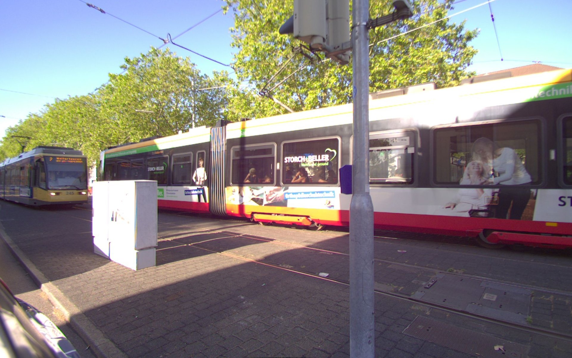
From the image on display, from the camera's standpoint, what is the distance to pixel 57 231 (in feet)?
28.4

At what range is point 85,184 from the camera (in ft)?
56.2

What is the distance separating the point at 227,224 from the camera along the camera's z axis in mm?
9634

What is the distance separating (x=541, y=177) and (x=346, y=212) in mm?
3742

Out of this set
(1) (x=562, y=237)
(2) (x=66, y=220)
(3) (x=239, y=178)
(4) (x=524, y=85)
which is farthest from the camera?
(2) (x=66, y=220)

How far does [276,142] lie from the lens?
8.52m

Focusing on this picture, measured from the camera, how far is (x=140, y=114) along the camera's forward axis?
2960cm

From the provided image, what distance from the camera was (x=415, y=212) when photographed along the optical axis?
642 cm

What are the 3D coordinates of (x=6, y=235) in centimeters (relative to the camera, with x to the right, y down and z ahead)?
(-776, 158, 838)

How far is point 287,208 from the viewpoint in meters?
8.35

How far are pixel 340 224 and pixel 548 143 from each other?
14.2 feet

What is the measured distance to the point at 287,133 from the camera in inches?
333

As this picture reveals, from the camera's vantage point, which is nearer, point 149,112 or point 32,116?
point 149,112

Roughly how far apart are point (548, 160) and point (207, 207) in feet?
29.8

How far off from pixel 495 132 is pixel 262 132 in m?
6.18

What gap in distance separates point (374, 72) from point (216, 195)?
343 inches

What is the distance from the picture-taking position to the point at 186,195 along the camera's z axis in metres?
11.3

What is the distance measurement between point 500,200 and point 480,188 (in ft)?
1.25

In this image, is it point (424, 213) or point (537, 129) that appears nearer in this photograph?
point (424, 213)

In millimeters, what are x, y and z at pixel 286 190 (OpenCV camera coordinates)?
(129, 346, 8371)

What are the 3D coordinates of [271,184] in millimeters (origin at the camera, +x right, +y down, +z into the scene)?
(-304, 188, 8630)

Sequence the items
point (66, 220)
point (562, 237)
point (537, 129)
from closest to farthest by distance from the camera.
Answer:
point (562, 237) → point (537, 129) → point (66, 220)
